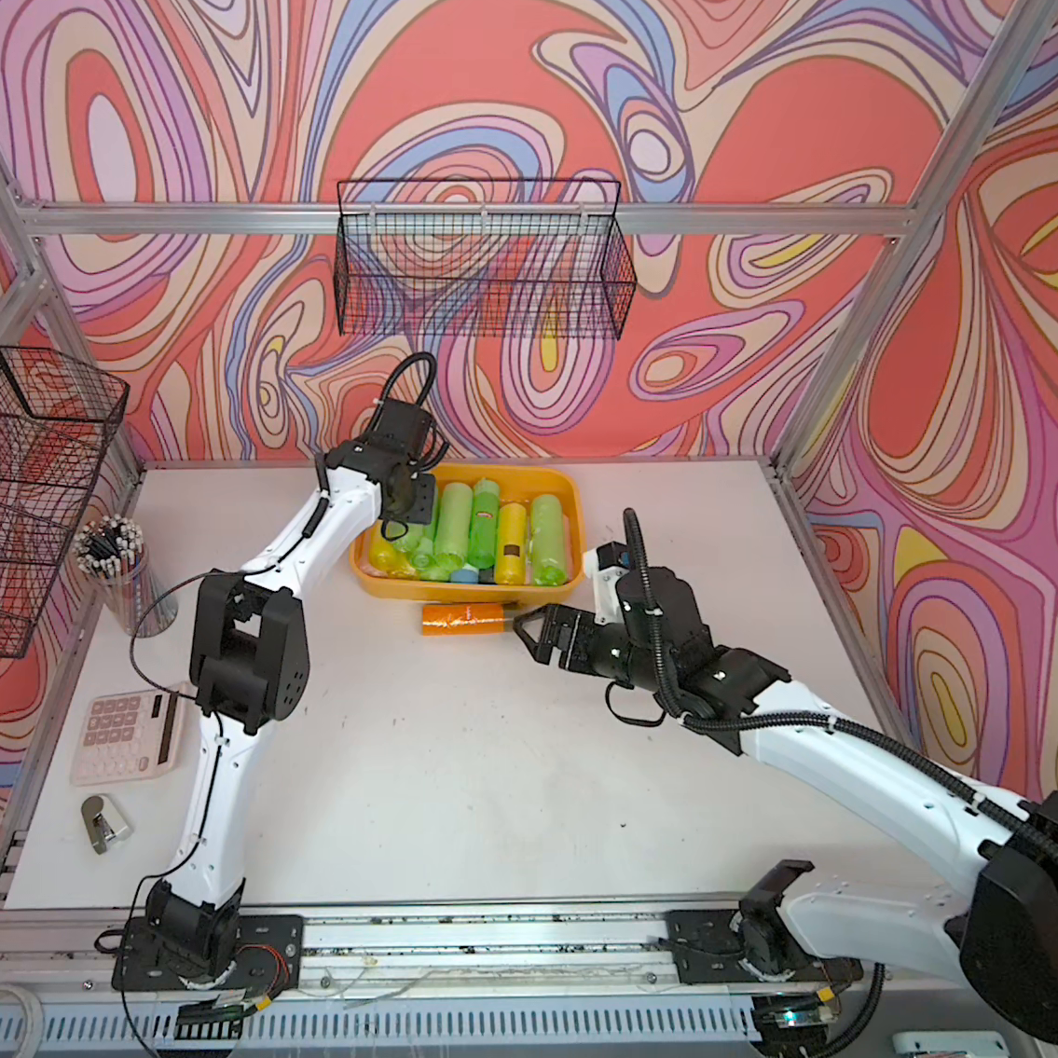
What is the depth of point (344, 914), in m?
0.78
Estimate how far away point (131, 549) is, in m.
0.89
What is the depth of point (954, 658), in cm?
86.6
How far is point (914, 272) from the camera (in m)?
0.95
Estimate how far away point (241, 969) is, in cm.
73.1
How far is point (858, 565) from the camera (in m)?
1.06
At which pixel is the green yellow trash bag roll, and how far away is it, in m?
(511, 561), 0.990 m
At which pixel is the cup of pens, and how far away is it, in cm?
(111, 548), 91.3 cm
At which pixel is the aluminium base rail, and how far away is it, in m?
(408, 957), 0.751 m
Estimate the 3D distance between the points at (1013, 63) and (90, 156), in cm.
108.3
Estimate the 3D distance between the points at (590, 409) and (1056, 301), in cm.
60.1
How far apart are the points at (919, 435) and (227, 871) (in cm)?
99.5
